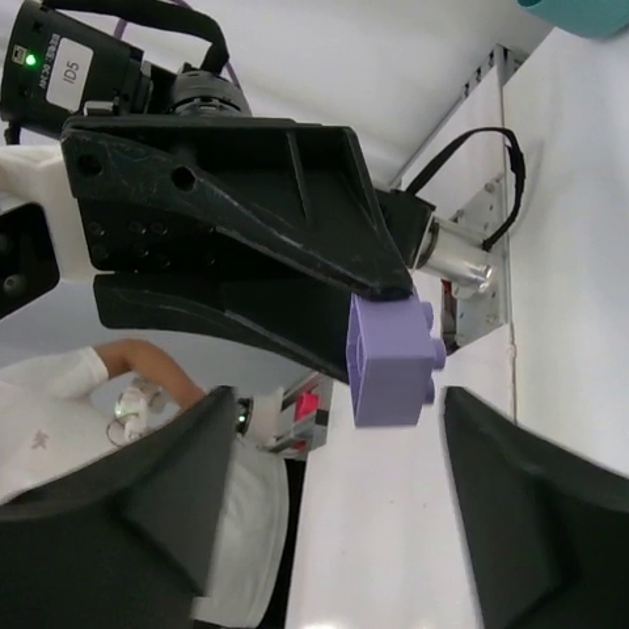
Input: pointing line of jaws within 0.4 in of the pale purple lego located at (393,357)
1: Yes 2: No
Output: 2: No
